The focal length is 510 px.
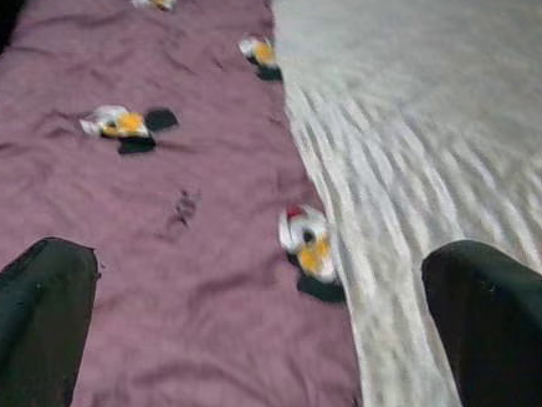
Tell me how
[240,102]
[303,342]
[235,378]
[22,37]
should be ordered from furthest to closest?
[22,37], [240,102], [303,342], [235,378]

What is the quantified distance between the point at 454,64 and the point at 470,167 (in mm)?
311

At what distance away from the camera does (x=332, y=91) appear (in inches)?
33.30

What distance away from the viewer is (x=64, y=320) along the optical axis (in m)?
0.080

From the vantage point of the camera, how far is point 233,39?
34.95 inches

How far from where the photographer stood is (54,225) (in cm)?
55.2

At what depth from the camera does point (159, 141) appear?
0.683 metres

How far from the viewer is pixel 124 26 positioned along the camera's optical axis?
0.932 m

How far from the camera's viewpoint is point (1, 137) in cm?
67.9

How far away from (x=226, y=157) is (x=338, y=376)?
0.324 metres

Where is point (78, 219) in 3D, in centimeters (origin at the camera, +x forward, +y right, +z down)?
(56.0, -21.9, 1.8)

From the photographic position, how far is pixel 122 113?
0.723m

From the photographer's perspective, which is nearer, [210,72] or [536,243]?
[536,243]

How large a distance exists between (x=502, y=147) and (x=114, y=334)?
584mm

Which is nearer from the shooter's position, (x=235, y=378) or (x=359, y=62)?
(x=235, y=378)

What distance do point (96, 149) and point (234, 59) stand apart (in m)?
0.303

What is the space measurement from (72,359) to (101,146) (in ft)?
2.047

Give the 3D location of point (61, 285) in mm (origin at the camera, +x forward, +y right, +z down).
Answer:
(79, -34, 13)

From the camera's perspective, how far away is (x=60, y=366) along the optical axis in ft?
0.258

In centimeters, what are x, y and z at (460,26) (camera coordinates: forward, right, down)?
(106.9, 37.3, -35.0)

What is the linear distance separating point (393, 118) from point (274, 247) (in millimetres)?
360

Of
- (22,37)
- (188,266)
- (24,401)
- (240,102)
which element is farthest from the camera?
(22,37)
